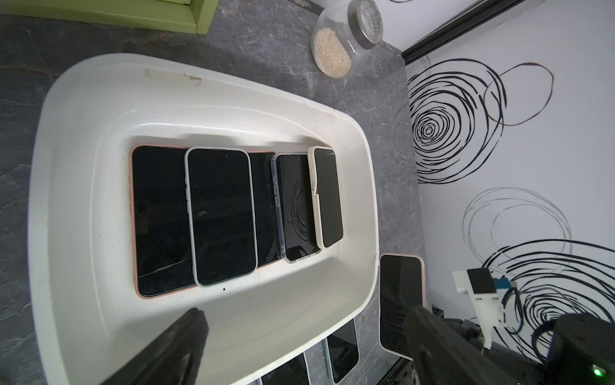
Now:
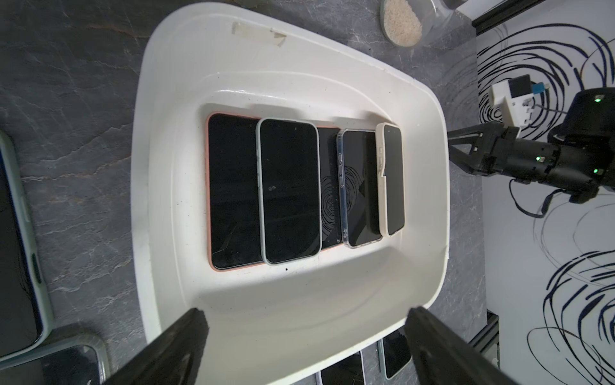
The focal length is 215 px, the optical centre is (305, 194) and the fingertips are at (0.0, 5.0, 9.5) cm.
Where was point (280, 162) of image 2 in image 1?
[211, 188]
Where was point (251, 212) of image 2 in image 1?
[181, 239]
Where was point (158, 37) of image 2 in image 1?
[60, 87]
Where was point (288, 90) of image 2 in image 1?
[219, 120]
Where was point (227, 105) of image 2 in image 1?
[155, 136]
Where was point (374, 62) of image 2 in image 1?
[293, 97]
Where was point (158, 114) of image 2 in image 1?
[65, 154]
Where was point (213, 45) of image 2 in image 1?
[128, 87]
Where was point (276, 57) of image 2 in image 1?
[197, 95]
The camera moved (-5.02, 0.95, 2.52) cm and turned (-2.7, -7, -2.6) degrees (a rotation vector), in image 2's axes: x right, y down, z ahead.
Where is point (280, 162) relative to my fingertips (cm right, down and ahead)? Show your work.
In image 1: (211, 188)
Lens distortion: small
Corrected for the turn = (211, 188) rotated by (2.7, 7, 2.6) degrees = (241, 175)
Parallax in x = 241 - 280 = -39 px
Pixels from centre = 241 - 305 = -64 px
Depth = (focal length · move right - pixels from centre · move ahead) / parallax = (215 · (-5.02) - (-64) · 2.52) / (-39) = (-1079.3 - (-161.28)) / (-39) = -918.02 / (-39) = 23.5 cm
Right of the camera ≈ -2.7 cm
Down from the camera ≈ -3.3 cm
From the fingertips = (right, down, depth) - fingertips = (-2.7, -3.3, 23.5) - (0.0, 5.0, 9.5) = (-2.7, -8.3, 14.0) cm
Would closing now pinch that exact spot? no
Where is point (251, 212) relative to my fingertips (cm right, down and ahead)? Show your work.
In image 1: (181, 239)
Lens distortion: small
Corrected for the turn = (181, 239) rotated by (2.7, 7, 2.6) degrees = (213, 221)
Parallax in x = 213 - 251 = -38 px
Pixels from centre = 213 - 305 = -92 px
Depth = (focal length · move right - pixels from centre · move ahead) / parallax = (215 · (-5.02) - (-92) · 2.52) / (-38) = (-1079.3 - (-231.84)) / (-38) = -847.46 / (-38) = 22.3 cm
Right of the camera = (x - centre x) · depth / focal length = (251 - 305) · 22.3 / 215 = -5.6 cm
Down from the camera = (y - centre y) · depth / focal length = (212 - 194) · 22.3 / 215 = 1.9 cm
From the fingertips = (right, down, depth) - fingertips = (-5.6, 1.9, 22.3) - (0.0, 5.0, 9.5) = (-5.6, -3.1, 12.8) cm
Would closing now pinch that exact spot? no
